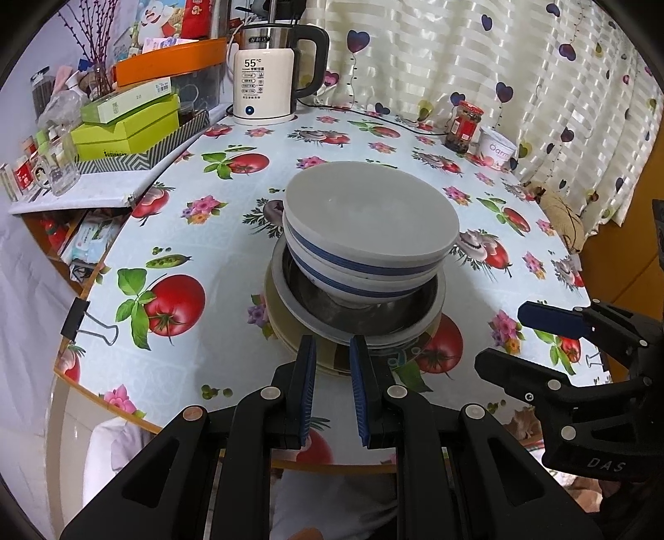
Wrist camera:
Prompt: Checking: how far is the plates at (332, 357) from my camera right now? Roughly is fine. Don't use digits.
Response: Seventeen centimetres.

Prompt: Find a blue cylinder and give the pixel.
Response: No blue cylinder visible.

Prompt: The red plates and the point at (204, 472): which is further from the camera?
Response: Not in view.

